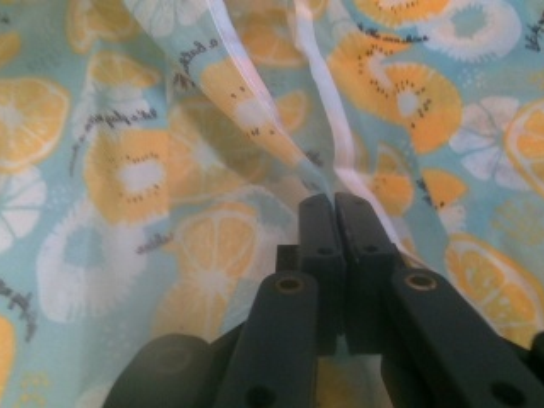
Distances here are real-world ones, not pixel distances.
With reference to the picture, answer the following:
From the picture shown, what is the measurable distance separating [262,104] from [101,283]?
82mm

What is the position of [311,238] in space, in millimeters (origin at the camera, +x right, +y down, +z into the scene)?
(9, 8, 84)

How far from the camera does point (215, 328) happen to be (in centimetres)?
10.2

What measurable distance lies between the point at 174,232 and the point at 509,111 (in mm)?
132

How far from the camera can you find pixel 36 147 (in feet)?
0.526

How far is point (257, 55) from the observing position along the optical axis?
168 mm

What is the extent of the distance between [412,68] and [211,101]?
85 mm

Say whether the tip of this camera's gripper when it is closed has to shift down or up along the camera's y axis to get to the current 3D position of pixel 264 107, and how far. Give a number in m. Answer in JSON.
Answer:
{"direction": "up", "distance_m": 0.042}

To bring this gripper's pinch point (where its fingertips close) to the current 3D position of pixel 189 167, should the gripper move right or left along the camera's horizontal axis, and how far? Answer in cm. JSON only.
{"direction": "left", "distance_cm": 4.7}

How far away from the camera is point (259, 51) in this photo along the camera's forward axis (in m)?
0.169

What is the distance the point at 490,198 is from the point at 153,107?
0.137 metres

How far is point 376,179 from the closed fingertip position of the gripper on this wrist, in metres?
0.025

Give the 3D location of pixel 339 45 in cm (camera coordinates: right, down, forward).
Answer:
(3.0, -7.1, 16.3)

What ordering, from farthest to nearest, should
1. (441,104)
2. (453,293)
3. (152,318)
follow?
(441,104)
(152,318)
(453,293)

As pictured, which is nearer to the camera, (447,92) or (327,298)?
(327,298)

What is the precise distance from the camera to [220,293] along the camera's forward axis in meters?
0.108

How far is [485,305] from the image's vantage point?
0.289 ft

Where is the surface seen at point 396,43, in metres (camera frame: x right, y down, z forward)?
(0.056, -0.072, 0.162)

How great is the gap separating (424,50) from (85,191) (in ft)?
0.492

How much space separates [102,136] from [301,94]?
82 mm

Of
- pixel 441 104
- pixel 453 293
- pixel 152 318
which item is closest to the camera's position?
pixel 453 293

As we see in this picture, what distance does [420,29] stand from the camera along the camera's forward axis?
16.2 cm

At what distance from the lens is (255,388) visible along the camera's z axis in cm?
4.8

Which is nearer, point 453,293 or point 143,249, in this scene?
point 453,293

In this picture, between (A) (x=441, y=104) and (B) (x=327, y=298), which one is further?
(A) (x=441, y=104)

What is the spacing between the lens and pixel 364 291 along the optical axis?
0.248 ft

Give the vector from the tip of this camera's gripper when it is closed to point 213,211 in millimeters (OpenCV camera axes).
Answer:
(-37, -4, 16)
